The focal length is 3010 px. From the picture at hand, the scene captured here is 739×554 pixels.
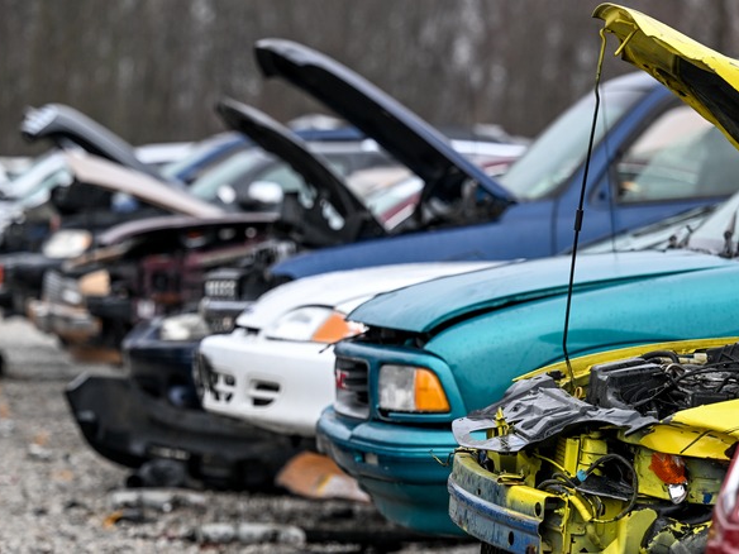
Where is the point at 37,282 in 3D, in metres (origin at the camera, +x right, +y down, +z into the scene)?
(-2.62, 0.04, 23.76)

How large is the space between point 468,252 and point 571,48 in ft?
203

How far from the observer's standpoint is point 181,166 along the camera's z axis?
102 feet

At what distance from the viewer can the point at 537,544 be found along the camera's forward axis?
7.27 m

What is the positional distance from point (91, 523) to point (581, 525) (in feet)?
21.1

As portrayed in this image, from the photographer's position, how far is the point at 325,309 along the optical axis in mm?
11842

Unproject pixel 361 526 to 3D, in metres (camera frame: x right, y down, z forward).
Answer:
(-0.04, 1.10, 13.31)

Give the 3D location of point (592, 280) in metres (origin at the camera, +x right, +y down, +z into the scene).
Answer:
(0.74, 0.01, 9.96)

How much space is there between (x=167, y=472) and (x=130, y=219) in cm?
948

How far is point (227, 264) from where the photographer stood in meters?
19.1

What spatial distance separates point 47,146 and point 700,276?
193ft

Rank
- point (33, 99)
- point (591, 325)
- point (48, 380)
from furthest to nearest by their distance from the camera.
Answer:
point (33, 99)
point (48, 380)
point (591, 325)

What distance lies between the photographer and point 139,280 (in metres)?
19.6

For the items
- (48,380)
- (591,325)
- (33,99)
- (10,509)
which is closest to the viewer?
(591,325)

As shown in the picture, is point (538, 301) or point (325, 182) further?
point (325, 182)

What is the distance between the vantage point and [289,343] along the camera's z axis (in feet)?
39.1

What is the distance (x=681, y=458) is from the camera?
7.04 metres

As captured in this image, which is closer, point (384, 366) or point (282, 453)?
point (384, 366)

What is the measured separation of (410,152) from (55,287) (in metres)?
6.87

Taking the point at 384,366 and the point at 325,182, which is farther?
the point at 325,182

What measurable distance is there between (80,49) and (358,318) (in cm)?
7007

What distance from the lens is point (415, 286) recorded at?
10.5m

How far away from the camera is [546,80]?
260 feet
